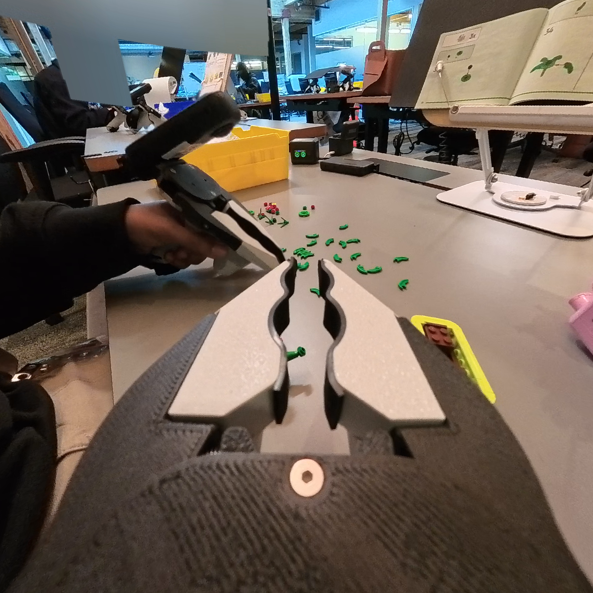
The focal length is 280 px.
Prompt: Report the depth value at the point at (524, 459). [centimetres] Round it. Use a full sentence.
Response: From the lens, the point at (524, 459) is about 6 centimeters away.

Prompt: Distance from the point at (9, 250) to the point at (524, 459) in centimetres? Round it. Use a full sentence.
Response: The distance separating the point at (524, 459) and the point at (9, 250) is roughly 40 centimeters.

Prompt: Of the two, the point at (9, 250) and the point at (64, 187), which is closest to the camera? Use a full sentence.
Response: In this photo, of the point at (9, 250) and the point at (64, 187), the one closer to the camera is the point at (9, 250).

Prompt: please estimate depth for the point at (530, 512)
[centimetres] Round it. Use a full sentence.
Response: The camera sees the point at (530, 512) at a depth of 5 centimeters.

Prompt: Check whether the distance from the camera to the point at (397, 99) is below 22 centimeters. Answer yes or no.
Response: No

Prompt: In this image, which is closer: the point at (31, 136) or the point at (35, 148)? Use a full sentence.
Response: In the depth comparison of the point at (31, 136) and the point at (35, 148), the closer one is the point at (35, 148).

